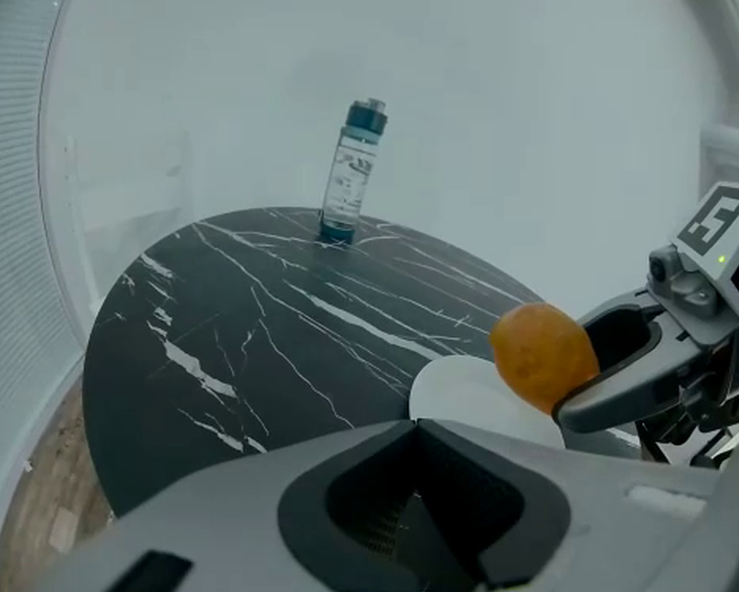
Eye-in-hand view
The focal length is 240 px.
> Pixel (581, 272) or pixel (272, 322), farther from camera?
pixel (581, 272)
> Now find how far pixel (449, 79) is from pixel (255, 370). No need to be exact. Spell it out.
thirty-four inches
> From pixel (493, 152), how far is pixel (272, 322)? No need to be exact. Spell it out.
thirty-two inches
